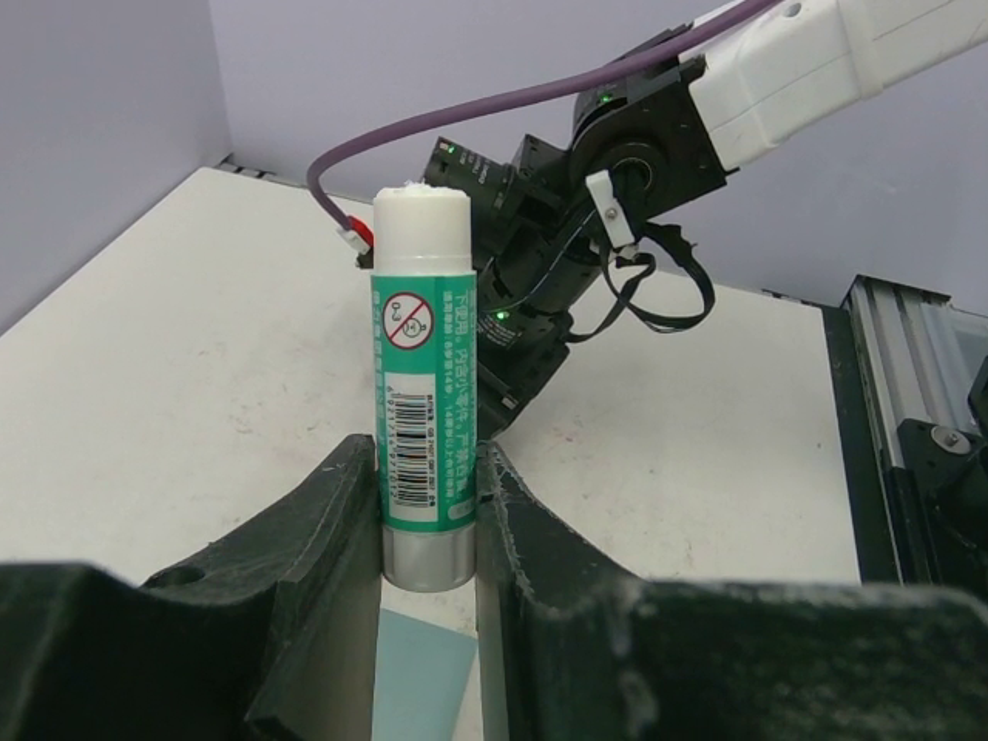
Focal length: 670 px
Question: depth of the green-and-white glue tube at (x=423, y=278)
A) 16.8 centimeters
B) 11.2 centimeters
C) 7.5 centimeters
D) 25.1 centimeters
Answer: B) 11.2 centimeters

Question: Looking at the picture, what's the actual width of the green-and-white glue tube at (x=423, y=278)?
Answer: 1.8 centimeters.

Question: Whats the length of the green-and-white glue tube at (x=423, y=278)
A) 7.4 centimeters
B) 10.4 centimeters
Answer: A) 7.4 centimeters

